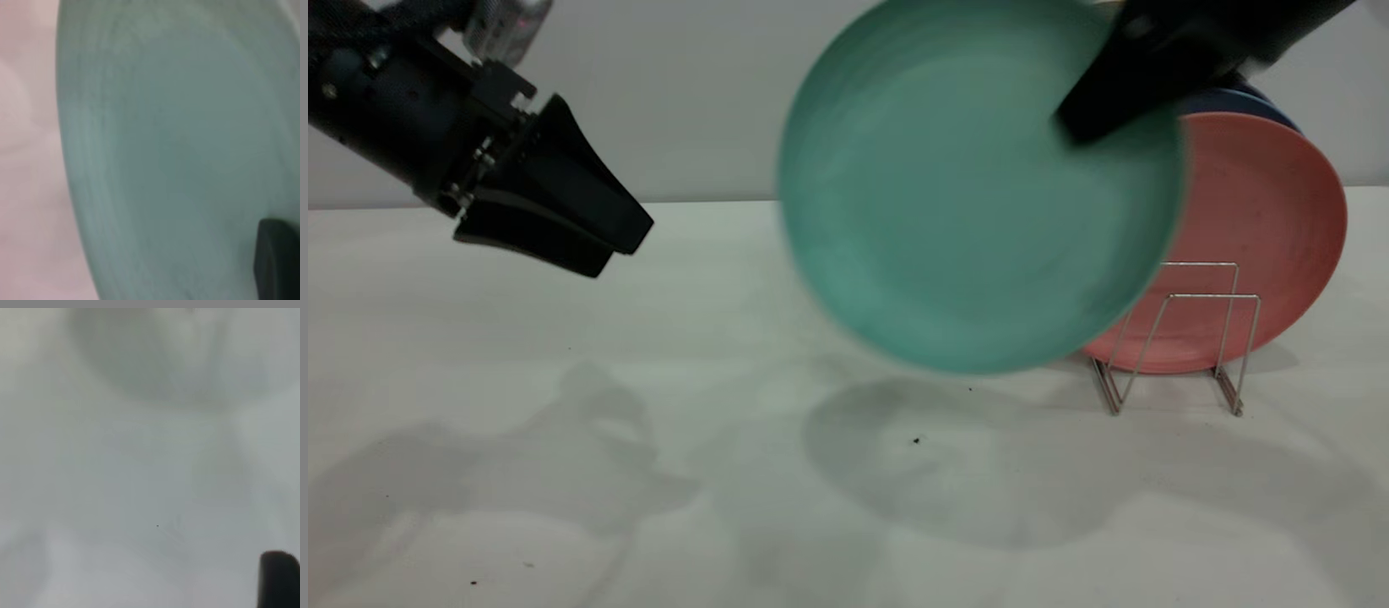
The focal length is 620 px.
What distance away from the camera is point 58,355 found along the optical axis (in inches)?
11.31

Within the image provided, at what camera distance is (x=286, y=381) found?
0.37 meters

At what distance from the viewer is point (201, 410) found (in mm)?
333

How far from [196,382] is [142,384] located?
1.37 inches

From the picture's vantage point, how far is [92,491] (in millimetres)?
294

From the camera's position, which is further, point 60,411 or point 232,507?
point 232,507

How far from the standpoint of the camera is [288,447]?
0.37m

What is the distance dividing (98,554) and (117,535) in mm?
13

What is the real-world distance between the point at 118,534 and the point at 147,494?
0.03 metres

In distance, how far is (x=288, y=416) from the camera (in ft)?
1.22

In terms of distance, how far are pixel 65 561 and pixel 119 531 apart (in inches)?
1.21

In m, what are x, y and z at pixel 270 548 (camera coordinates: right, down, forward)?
(0.070, 0.053, 0.358)

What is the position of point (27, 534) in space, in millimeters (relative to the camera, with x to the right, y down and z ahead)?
(-53, 33, 275)

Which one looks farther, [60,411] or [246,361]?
[246,361]

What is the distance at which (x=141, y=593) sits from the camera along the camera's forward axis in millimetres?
307

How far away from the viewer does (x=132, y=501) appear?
306mm

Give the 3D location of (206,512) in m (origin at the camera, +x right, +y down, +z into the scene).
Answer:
(0.030, 0.030, 0.332)

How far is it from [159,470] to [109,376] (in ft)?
0.18

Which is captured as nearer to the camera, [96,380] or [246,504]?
[96,380]

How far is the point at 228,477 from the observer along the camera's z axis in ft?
1.12

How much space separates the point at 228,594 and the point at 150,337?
0.14 metres
